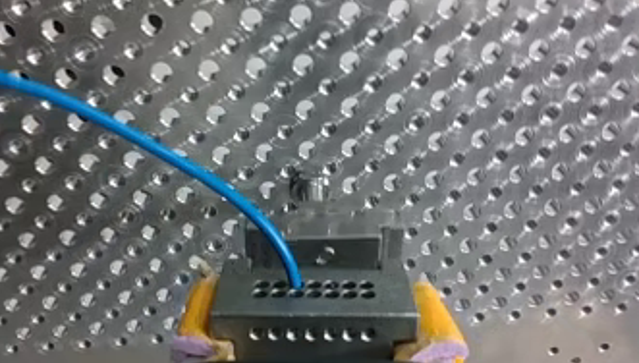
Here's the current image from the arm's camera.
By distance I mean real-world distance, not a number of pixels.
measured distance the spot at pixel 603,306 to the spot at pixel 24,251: 31 cm
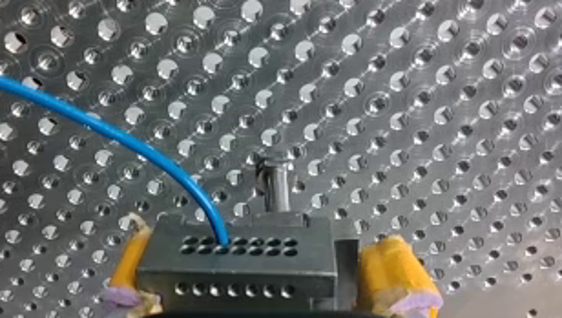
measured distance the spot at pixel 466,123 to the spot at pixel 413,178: 4 cm
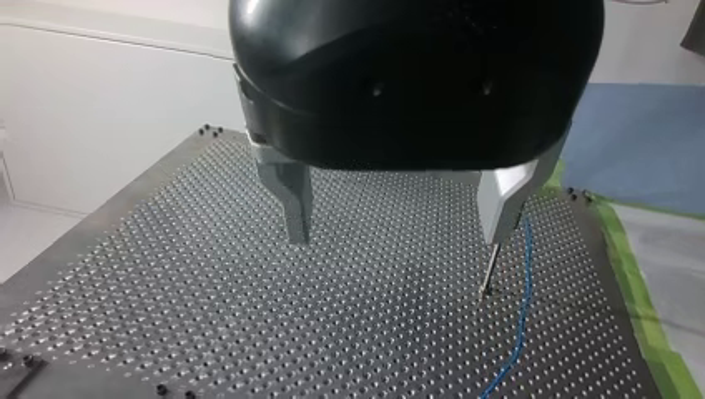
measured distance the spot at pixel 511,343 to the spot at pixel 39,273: 59 cm
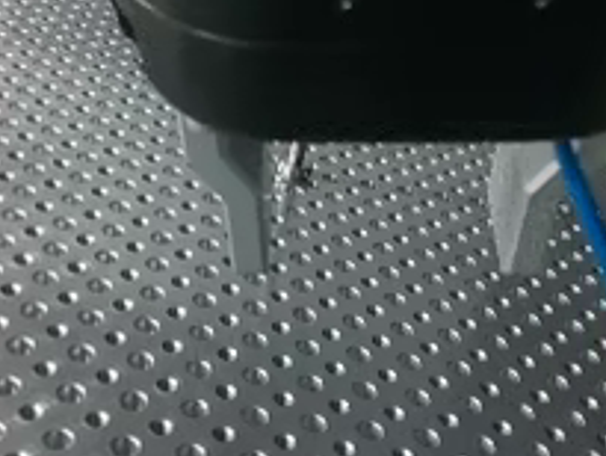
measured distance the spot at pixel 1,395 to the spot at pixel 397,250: 19 cm
